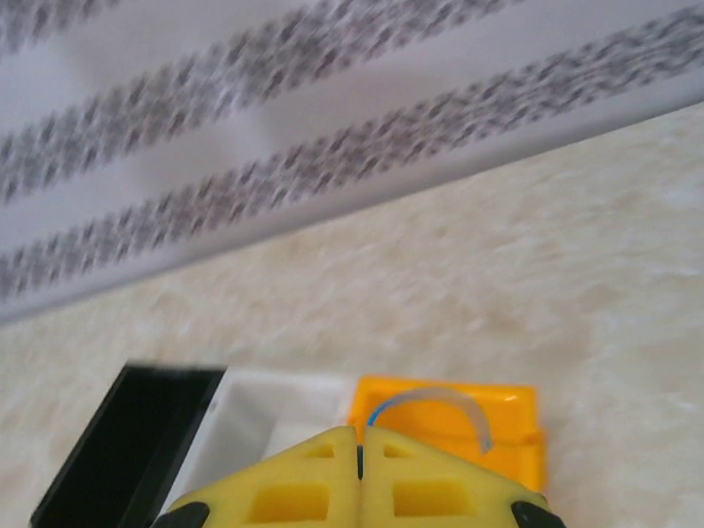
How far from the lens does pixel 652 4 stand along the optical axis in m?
0.459

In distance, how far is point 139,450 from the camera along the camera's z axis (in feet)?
1.423

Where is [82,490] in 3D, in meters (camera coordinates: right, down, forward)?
(-0.223, 0.187, 0.384)

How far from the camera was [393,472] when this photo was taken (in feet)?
0.233

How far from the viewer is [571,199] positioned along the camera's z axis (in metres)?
0.487

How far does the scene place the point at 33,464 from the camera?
0.505 metres

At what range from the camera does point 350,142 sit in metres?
0.551

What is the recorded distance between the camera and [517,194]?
52.1 centimetres

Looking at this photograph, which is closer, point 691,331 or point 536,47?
point 691,331

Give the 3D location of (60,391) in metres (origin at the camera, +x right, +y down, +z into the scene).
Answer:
(-0.358, 0.156, 0.573)

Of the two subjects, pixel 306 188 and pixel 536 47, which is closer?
pixel 536 47

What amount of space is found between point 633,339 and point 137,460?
442mm

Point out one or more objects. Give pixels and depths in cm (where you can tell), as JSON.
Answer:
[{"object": "orange bin", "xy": [528, 443], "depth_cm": 27.5}, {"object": "thin blue-grey wire", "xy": [433, 395]}]

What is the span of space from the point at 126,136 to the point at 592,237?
0.506 metres

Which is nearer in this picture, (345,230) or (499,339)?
(499,339)

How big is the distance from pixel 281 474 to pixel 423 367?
1.175 ft

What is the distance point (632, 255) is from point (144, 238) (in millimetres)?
574

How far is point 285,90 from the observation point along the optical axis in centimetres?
50.7
